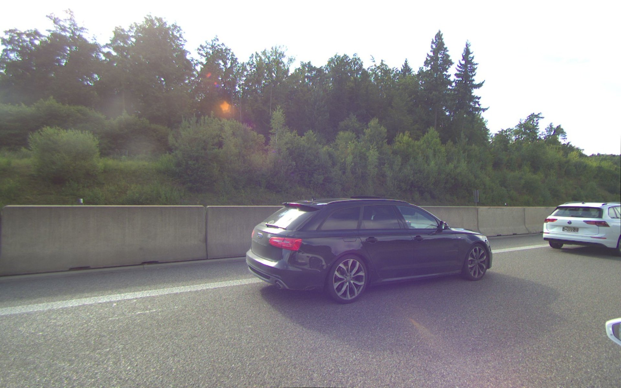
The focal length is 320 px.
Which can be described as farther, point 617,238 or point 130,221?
point 617,238

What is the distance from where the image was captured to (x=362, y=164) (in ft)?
136

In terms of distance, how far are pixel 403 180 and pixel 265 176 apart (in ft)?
63.2

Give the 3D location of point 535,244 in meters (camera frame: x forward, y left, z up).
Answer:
(9.99, -6.99, -1.45)

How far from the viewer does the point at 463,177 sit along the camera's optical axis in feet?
153

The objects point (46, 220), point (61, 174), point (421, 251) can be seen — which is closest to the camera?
point (421, 251)

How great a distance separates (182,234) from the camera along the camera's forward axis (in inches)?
279

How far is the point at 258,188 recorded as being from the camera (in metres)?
30.9

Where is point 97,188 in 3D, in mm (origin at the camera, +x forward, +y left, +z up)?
(24131, 16289, 573)

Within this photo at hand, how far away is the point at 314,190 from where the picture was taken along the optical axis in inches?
1363

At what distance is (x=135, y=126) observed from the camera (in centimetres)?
3422

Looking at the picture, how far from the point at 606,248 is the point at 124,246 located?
475 inches

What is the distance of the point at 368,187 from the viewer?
122 feet

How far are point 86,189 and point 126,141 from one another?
1144 cm

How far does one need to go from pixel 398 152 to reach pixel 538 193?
31.2m

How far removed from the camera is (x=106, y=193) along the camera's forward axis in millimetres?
23915

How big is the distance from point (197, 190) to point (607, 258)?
26.8 m

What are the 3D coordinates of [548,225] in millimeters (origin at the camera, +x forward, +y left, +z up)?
(9558, -7071, -839)

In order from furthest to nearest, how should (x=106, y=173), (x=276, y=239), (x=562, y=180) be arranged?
(x=562, y=180) > (x=106, y=173) > (x=276, y=239)

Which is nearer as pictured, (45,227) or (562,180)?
(45,227)

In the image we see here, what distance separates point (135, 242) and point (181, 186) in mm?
22864

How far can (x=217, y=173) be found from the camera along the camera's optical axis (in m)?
29.6

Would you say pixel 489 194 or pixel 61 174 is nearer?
pixel 61 174
